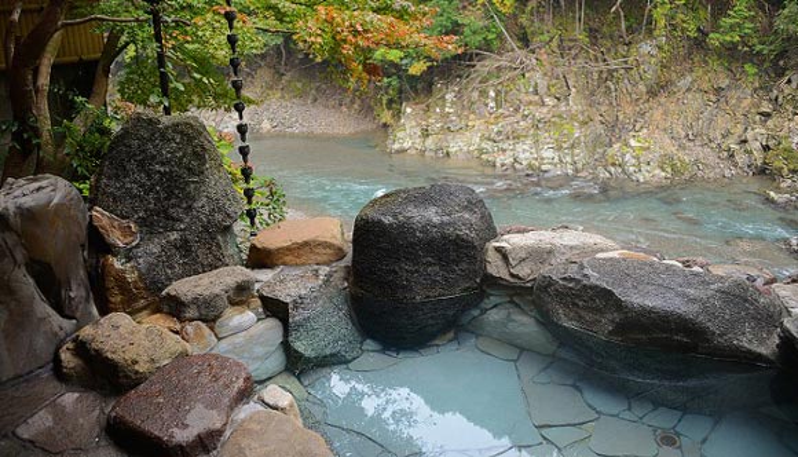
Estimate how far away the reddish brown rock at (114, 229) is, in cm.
304.7
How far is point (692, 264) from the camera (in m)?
3.614
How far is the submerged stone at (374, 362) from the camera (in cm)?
331.2
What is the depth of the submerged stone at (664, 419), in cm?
283.6
